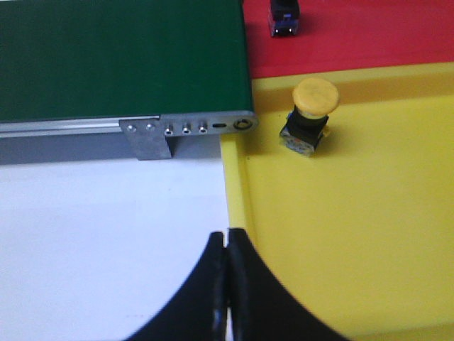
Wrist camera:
Where should a highlight box go to cover the bright red tray at (x=344, y=35), right or left?
right
Going by the picture, should the small yellow-capped button at (x=316, y=95) be shifted right or left to make it more off-centre?
right
If I flick the bright yellow tray at (x=350, y=223) sideways toward whichever left-or-right border of the image is closest, does it go right or left?
right
